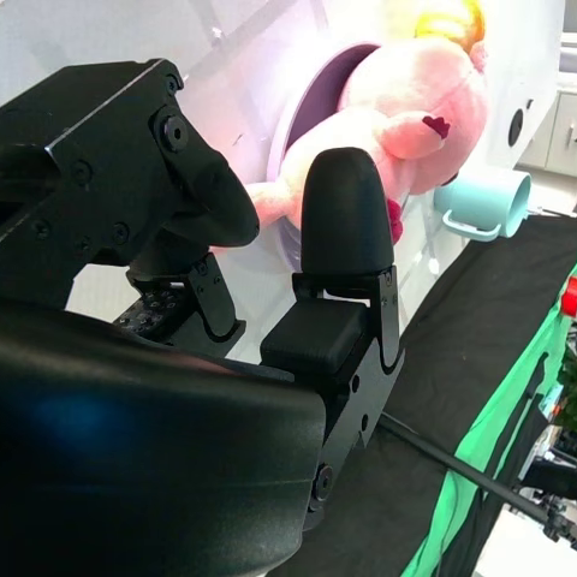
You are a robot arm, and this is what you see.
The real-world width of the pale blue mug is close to 11 cm.
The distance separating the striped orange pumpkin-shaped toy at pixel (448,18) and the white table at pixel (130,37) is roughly 28 cm.
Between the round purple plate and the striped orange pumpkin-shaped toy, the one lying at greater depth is the striped orange pumpkin-shaped toy.
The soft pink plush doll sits 27 cm from the camera.
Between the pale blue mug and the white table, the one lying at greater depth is the pale blue mug.
